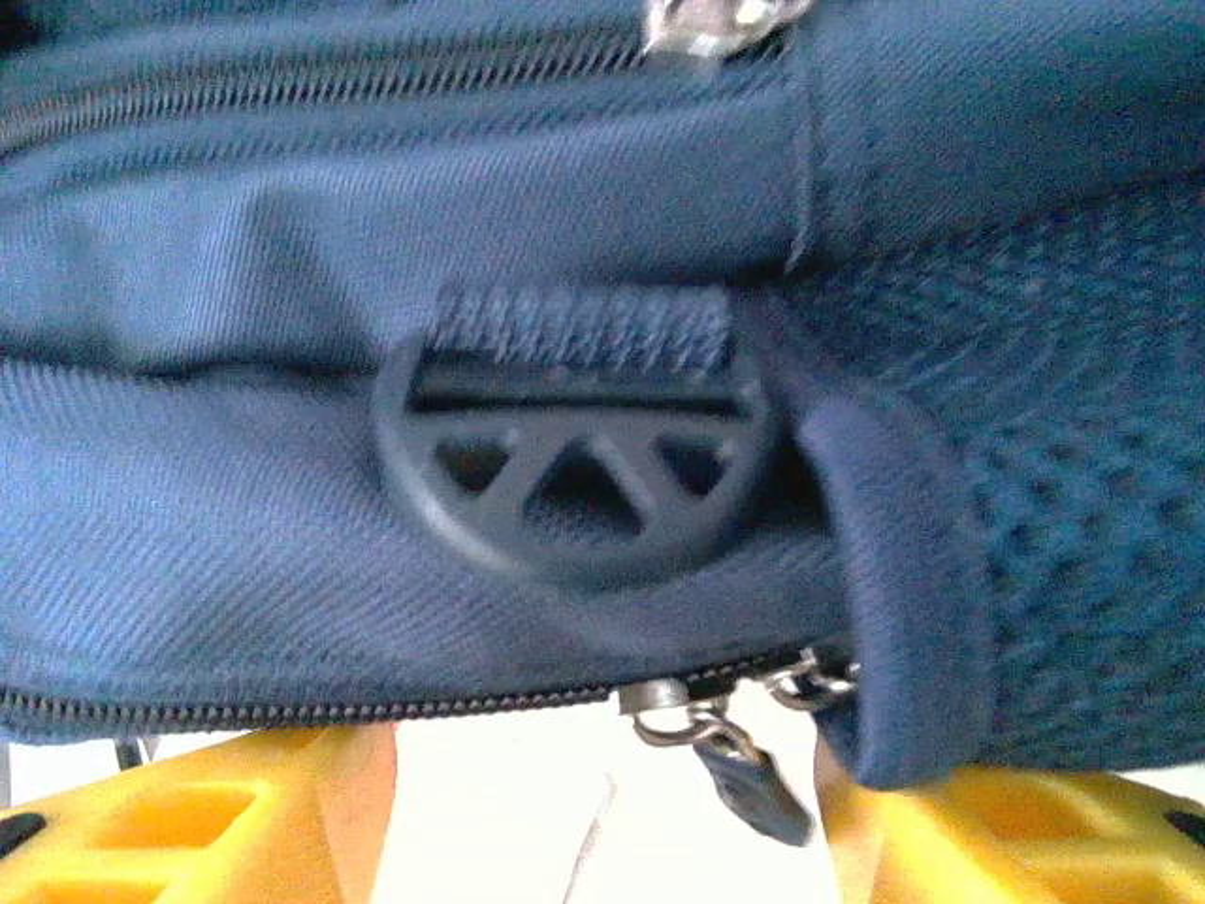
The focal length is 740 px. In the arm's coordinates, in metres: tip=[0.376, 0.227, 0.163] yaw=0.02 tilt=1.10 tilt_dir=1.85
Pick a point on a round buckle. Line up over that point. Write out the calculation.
Round buckle: pixel (569, 462)
Going straight down, the gripper lands at: (607, 739)
Offset right in the picture ≈ 0.016 m (measured in the arm's xy plane; from this camera angle, the point appears left of the landing spot)
Offset up in the picture ≈ 0.013 m
Picture right, in the arm's axes = (cos(yaw), sin(yaw)) = (cos(0.02), sin(0.02)) = (1.000, 0.020)
Picture up, in the arm's axes = (-sin(yaw), cos(yaw)) = (-0.020, 1.000)
Move = offset right · picture right + offset up · picture up = 0.016 · (1.000, 0.020) + 0.013 · (-0.020, 1.000) = (0.016, 0.013) m
New position = tip + move = (0.376, 0.227) + (0.016, 0.013) = (0.392, 0.240) m
Length of the move = √(0.016² + 0.013²) = 0.021 m
Lined up before moving (within 0.02 m)? 0.021 ≥ 0.02, so no
